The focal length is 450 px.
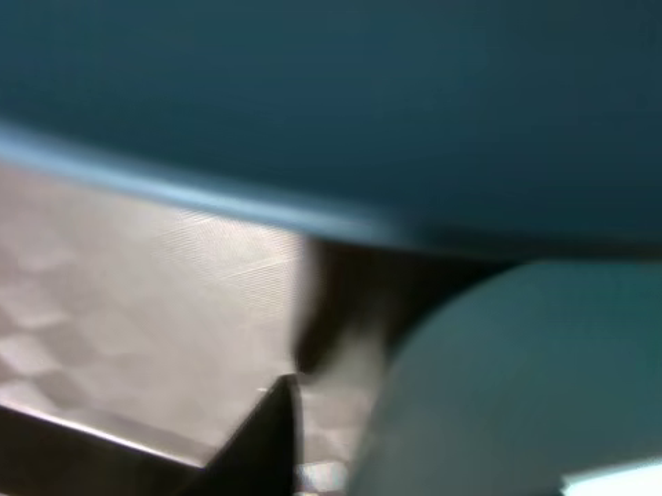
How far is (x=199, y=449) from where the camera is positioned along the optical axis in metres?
0.13

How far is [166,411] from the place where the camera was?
0.396 ft

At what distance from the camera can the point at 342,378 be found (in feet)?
0.36

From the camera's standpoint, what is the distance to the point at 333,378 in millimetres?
109

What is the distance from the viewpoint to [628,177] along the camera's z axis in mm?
84

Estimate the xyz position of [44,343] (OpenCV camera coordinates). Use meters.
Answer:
(-0.069, 0.023, 0.113)

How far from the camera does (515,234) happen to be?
8.5 cm

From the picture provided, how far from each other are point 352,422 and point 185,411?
0.144 feet

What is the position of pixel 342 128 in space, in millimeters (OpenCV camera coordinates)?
(3, -23, 88)

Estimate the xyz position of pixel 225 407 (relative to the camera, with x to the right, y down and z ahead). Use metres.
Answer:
(-0.027, 0.041, 0.117)

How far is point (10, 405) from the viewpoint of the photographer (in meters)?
0.13

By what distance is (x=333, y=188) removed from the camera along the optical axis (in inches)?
3.44

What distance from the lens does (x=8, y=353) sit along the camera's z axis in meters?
0.12
